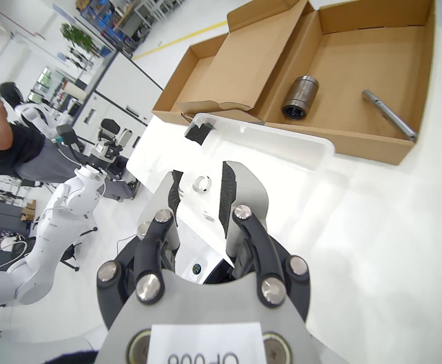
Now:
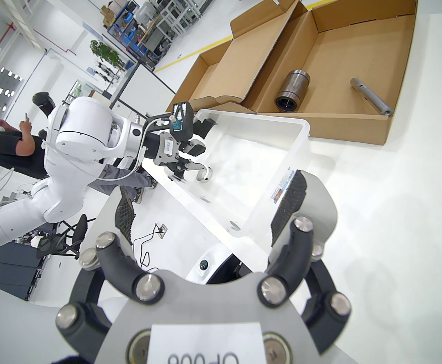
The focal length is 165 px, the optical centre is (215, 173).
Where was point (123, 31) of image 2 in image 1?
[97, 14]
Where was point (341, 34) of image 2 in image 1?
[348, 39]
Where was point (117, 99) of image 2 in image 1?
[93, 90]
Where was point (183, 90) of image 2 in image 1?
[172, 86]
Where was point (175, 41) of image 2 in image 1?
[155, 27]
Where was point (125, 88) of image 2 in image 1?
[102, 78]
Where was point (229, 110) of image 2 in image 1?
[234, 118]
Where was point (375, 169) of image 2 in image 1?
[390, 190]
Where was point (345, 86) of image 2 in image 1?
[356, 97]
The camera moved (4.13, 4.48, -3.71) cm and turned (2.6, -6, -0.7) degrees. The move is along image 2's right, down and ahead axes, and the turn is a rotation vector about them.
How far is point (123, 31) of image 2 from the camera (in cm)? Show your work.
Match in image 1: (97, 14)
Lens distortion: too large to triangulate
Depth ≈ 464.3 cm
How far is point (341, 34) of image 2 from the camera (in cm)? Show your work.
Match in image 1: (348, 39)
Lens distortion: too large to triangulate
Depth ≈ 35.5 cm
